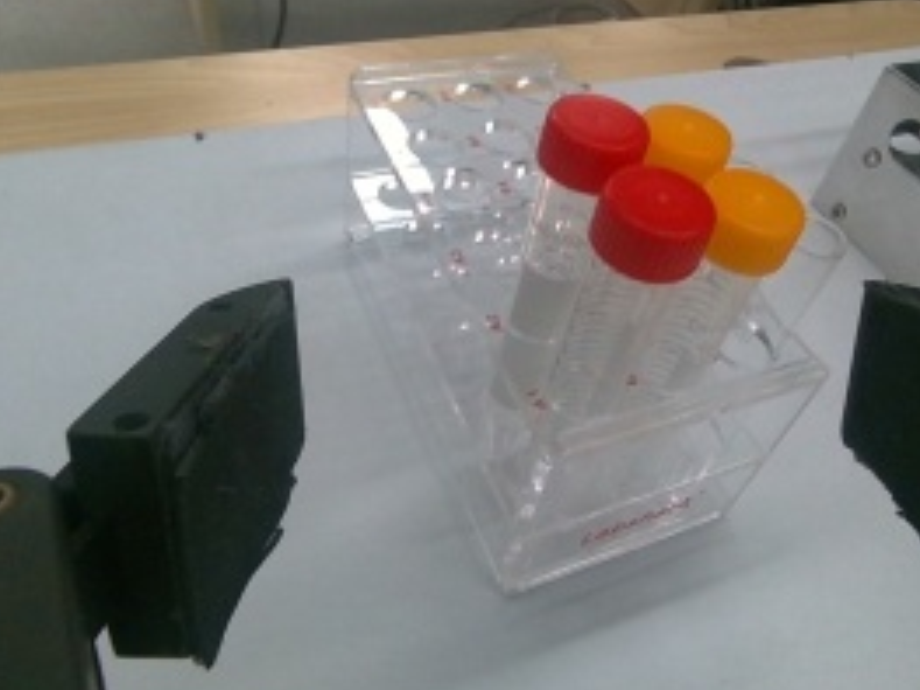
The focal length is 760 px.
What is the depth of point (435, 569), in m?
0.213
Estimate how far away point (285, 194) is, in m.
0.314
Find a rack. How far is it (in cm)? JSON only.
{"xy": [648, 516], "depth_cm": 21.2}
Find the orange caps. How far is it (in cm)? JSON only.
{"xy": [753, 218], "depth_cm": 14.3}
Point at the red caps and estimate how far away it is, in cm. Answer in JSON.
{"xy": [652, 225], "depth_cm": 12.7}
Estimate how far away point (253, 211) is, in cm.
30.3
